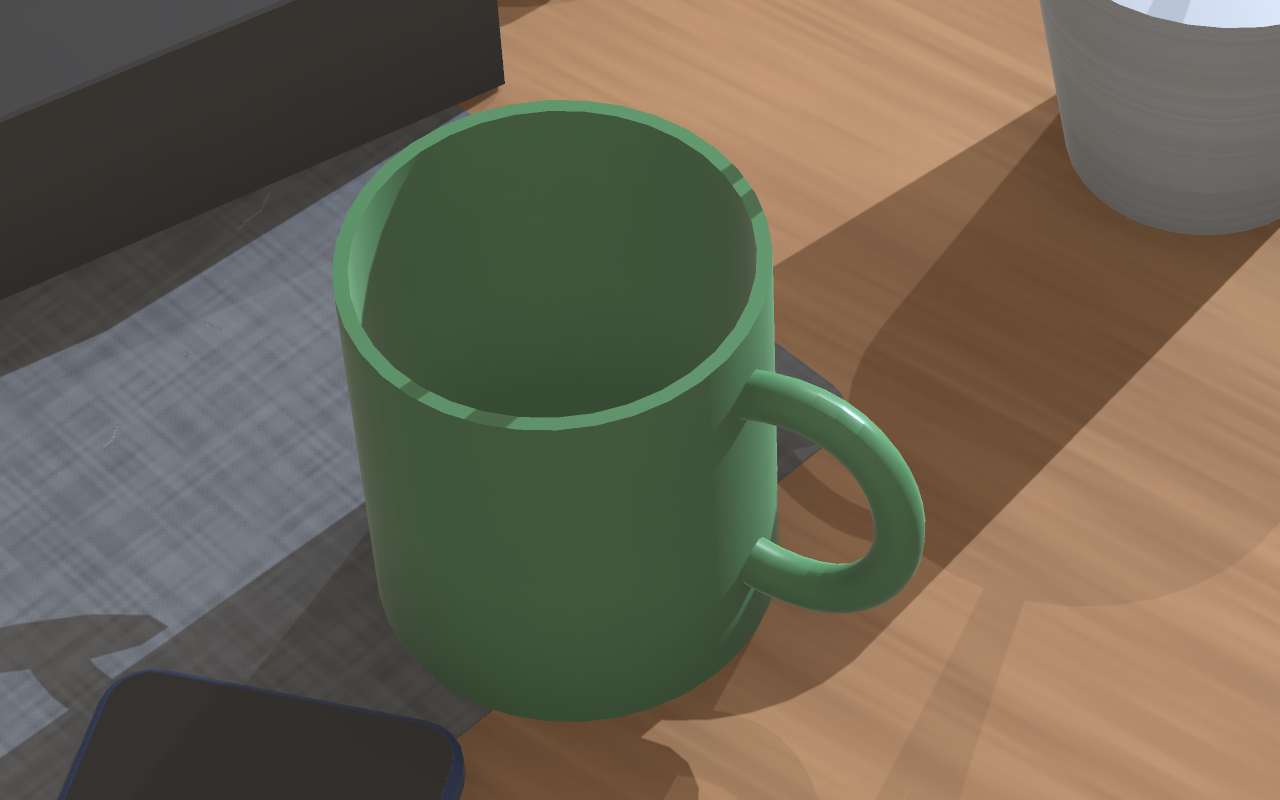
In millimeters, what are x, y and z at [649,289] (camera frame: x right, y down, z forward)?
(2, -23, 819)

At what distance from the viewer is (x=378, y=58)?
2.919 ft

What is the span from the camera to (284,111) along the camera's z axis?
886mm

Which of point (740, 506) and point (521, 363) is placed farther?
point (521, 363)

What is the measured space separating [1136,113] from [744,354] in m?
0.143

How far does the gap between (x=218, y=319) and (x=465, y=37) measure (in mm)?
86

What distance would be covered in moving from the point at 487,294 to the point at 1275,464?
170 millimetres

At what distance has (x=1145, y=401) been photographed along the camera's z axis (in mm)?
851

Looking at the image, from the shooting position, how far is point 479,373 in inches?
32.95

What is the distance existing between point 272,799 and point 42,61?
0.574 ft

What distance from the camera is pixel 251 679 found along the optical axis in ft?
2.670

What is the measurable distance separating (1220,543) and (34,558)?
0.247 metres

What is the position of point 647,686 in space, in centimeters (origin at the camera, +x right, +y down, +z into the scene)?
(0.2, 5.7, 79.9)

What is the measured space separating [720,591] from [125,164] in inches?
6.92

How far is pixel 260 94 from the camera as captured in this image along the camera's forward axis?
0.878 metres

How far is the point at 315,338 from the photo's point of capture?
872mm

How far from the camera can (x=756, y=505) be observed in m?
0.787

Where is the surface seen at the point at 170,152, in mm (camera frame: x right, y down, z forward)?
(-103, -54, 876)

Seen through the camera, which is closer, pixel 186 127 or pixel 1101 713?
pixel 1101 713

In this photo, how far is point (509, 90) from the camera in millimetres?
917
